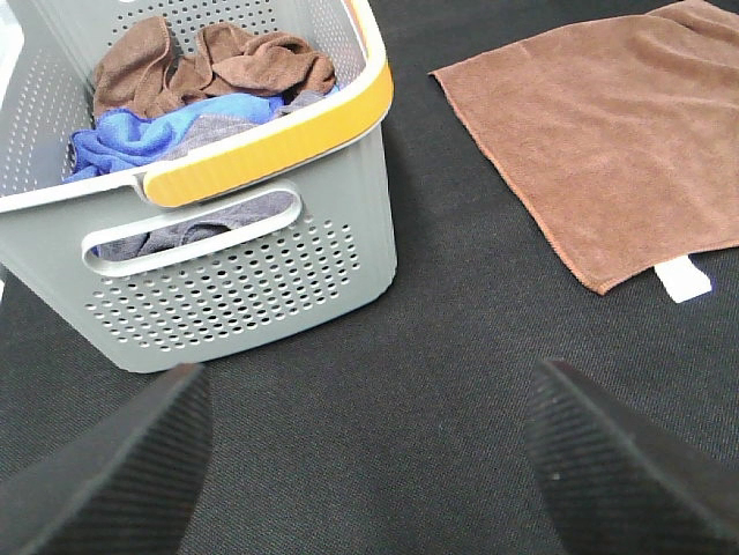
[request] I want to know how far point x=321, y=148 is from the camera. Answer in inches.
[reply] Measured from the camera, point x=321, y=148 is 11.8 in away.
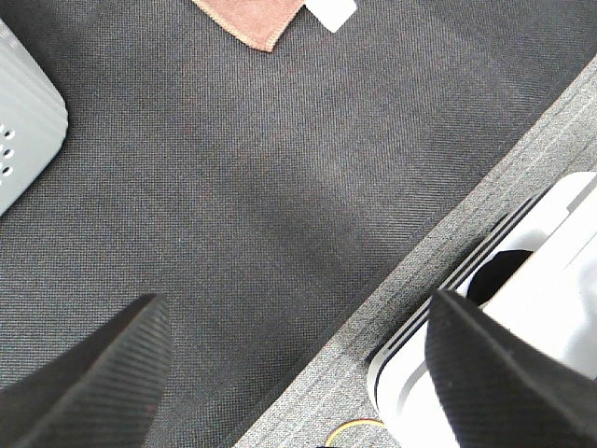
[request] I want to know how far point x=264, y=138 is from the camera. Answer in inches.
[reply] Measured from the camera, point x=264, y=138 is 13.0 in away.
